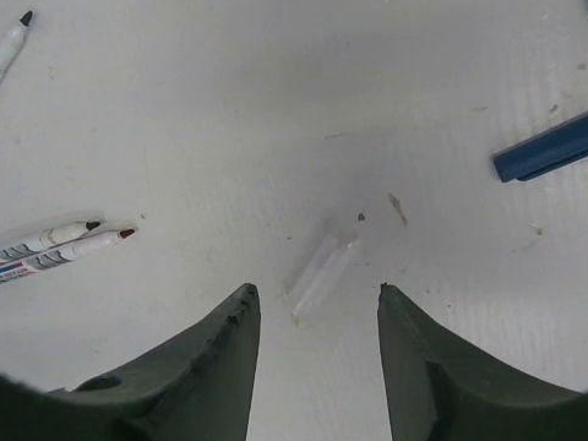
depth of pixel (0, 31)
9.8 in.
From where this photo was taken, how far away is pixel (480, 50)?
7.1 in.
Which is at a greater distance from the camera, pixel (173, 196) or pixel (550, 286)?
Pixel (173, 196).
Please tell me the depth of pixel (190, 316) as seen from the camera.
9.7 in.
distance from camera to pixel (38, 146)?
10.0 in.
